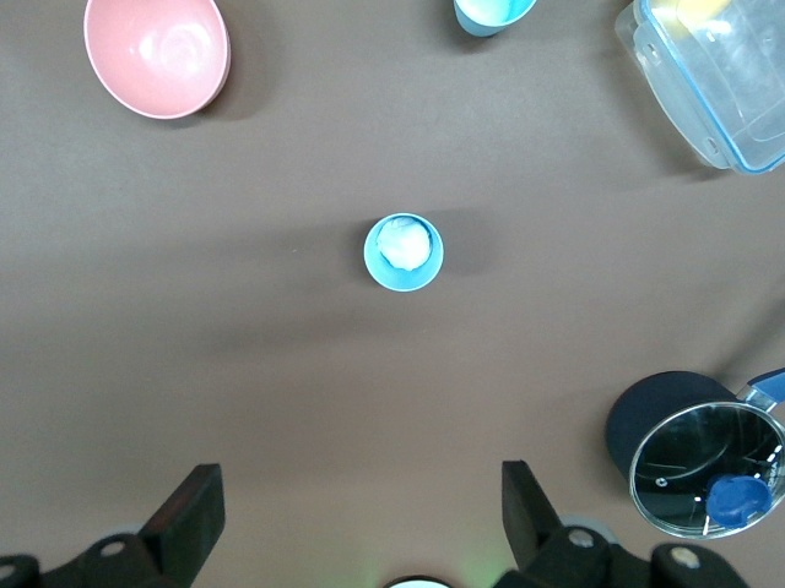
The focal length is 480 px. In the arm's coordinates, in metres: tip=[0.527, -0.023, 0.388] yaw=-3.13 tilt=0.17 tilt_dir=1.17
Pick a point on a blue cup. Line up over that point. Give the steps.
Blue cup: at (399, 281)
Going straight down, the gripper lands at: (404, 259)
Error right in the picture ≈ -0.005 m
Error up in the picture ≈ -0.022 m
Picture right, in the arm's axes = (cos(yaw), sin(yaw)) = (cos(-3.13), sin(-3.13)) = (-1.000, -0.012)
Picture up, in the arm's axes = (-sin(yaw), cos(yaw)) = (0.012, -1.000)
Move = error right * picture right + error up * picture up = -0.005 * (-1.000, -0.012) + (-0.022) * (0.012, -1.000) = (0.005, 0.022) m
Goal = tip + move = (0.527, -0.023) + (0.005, 0.022) = (0.532, -0.001) m
Distance to move = sqrt(0.005^2 + 0.022^2) = 0.023 m
Lined up already (within 0.02 m)? 0.023 >= 0.02, so no
